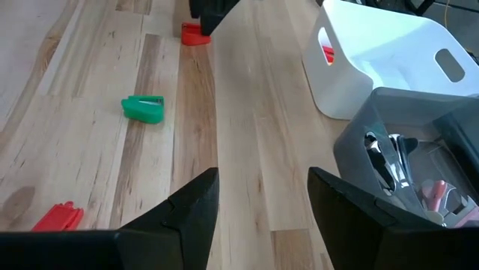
In the gripper's forward direction, the gap from the tips to the white bin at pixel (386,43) measures 296 millimeters.
Aligning the claw with the white bin in the tool frame takes 206 millimeters to the right and 58 millimeters up.
